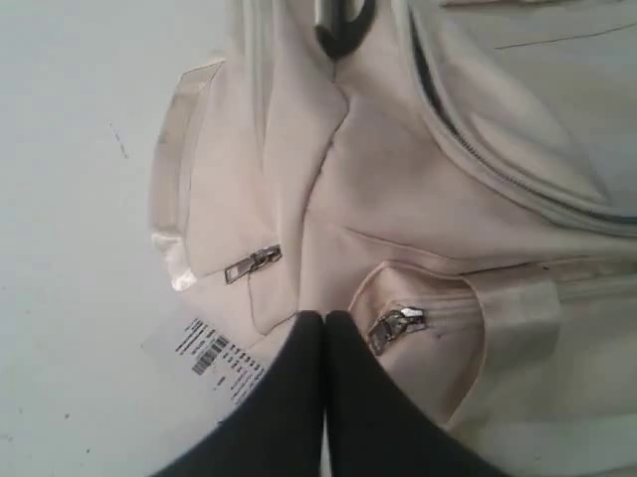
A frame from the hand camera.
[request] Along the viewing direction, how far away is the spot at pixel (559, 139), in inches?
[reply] Looks like 7.3 in.
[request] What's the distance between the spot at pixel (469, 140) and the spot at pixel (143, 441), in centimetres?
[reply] 25.9 cm
